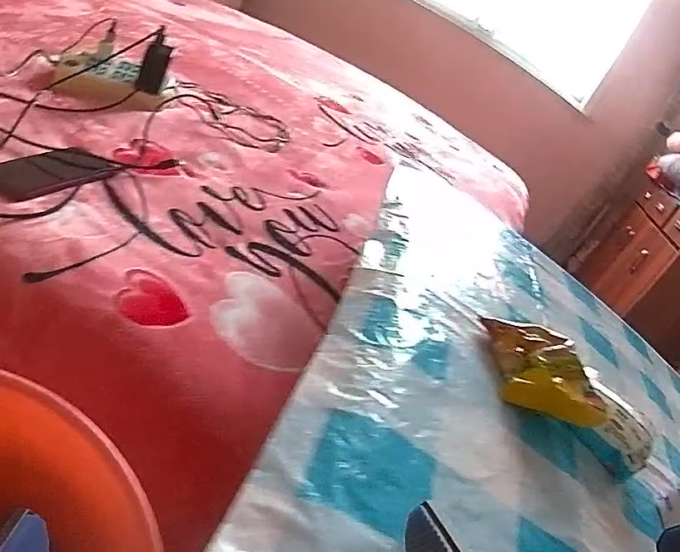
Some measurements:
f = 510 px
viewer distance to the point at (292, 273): 468 millimetres
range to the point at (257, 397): 316 millimetres
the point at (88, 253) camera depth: 346 millimetres
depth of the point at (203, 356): 318 millimetres
